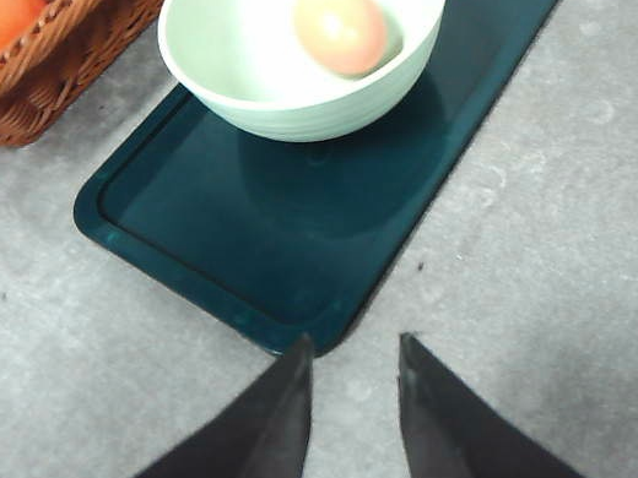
camera depth of the surface at column 205, row 380 - 9.5in
camera depth of the surface at column 271, row 371 - 4.2in
camera depth of the surface at column 562, row 41 - 11.2in
camera depth of the surface at column 583, row 94 - 10.5in
camera depth of the surface at column 255, row 402 - 3.7in
